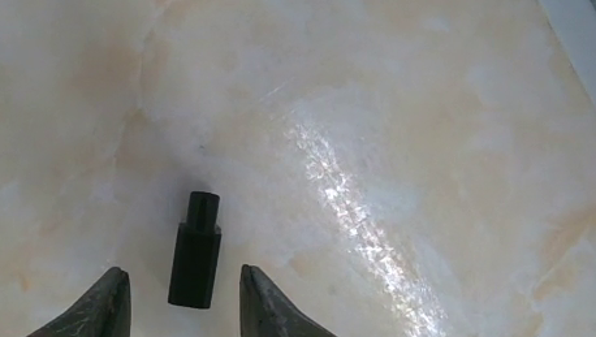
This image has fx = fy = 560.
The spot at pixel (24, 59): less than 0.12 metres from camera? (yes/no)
No
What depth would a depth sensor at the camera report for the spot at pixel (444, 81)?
0.179 metres
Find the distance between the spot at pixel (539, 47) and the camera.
0.183 metres
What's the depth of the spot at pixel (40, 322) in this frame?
0.165 metres
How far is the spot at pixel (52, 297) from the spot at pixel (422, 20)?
0.140 metres
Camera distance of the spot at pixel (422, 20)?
0.176 metres
